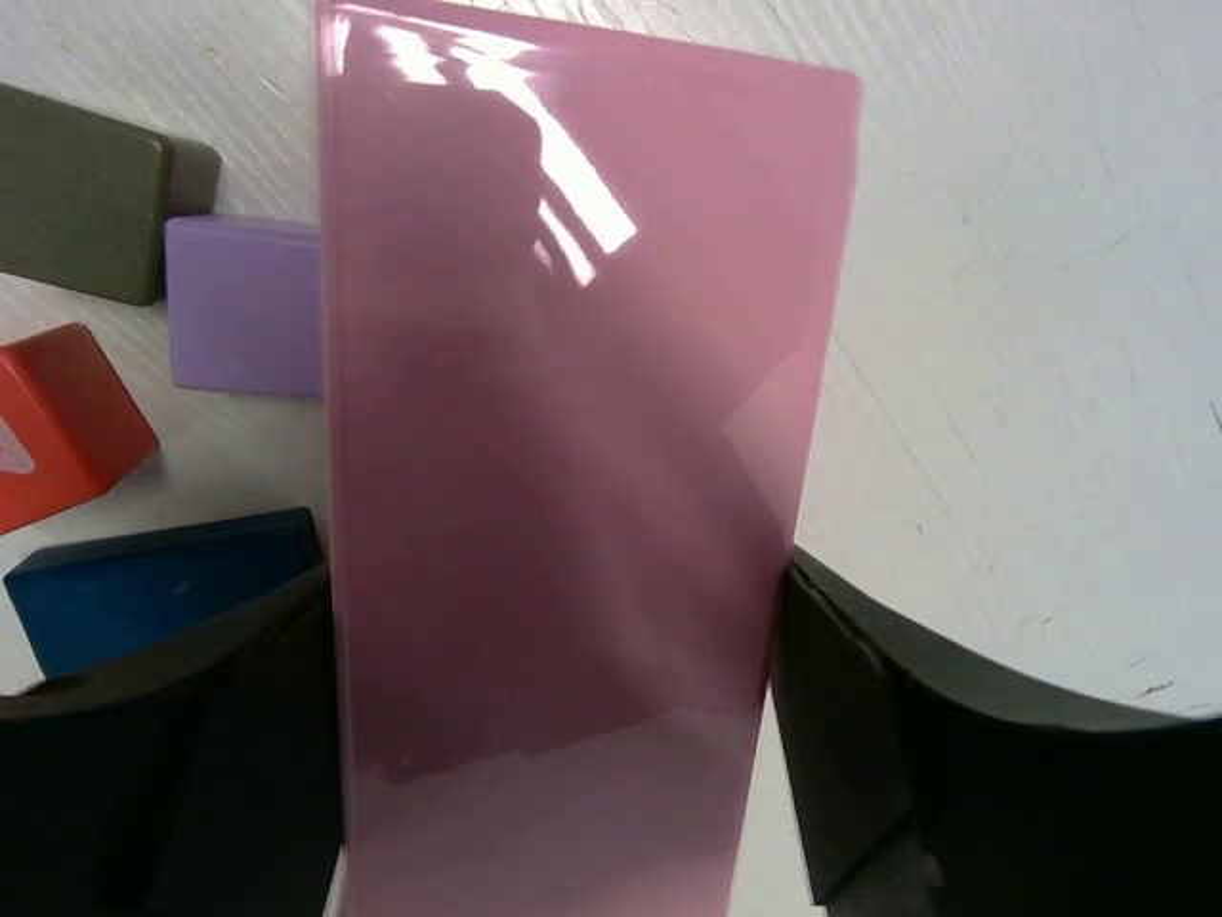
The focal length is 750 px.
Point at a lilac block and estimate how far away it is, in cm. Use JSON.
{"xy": [243, 277], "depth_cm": 12.7}
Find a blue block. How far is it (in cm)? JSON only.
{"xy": [90, 600], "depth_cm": 15.6}
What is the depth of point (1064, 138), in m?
0.18
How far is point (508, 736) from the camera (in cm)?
11.6
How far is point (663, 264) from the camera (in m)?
0.10
